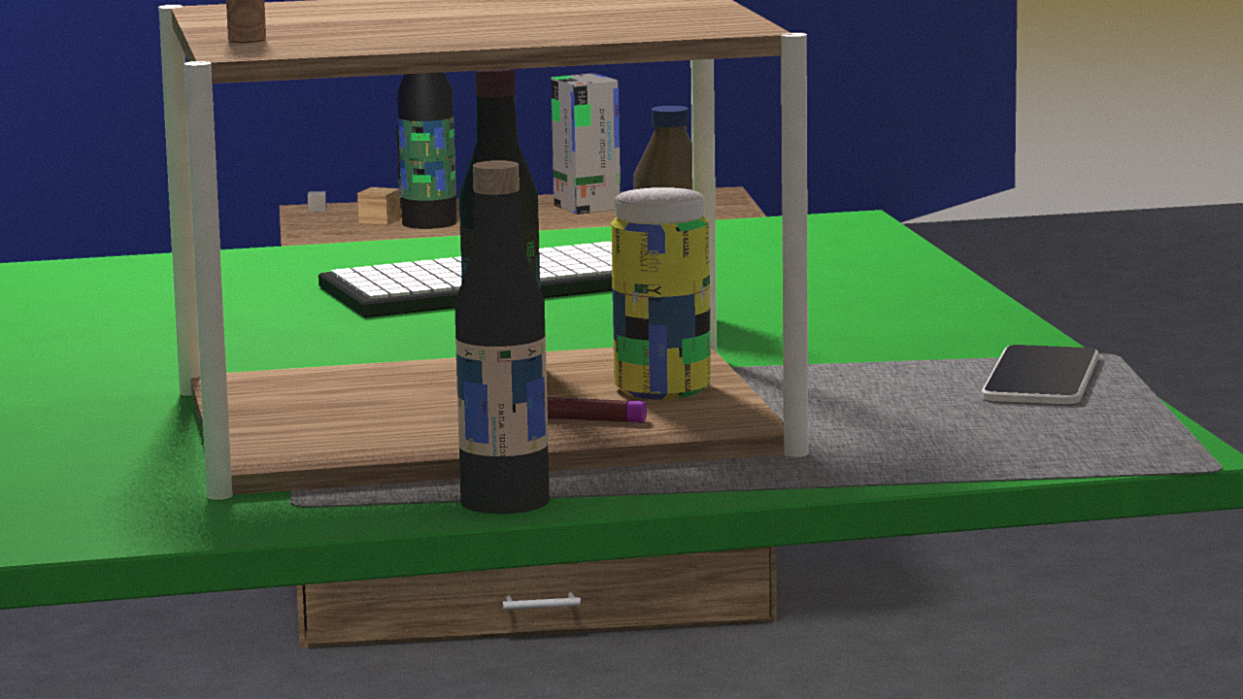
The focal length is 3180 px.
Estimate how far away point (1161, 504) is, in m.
2.191
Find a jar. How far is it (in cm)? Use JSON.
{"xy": [660, 293], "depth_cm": 232.4}
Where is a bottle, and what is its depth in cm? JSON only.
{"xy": [501, 357], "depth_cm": 209.7}
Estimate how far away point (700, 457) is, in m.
2.239
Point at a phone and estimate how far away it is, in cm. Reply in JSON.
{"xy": [1040, 375], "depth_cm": 242.1}
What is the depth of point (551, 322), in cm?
265.8
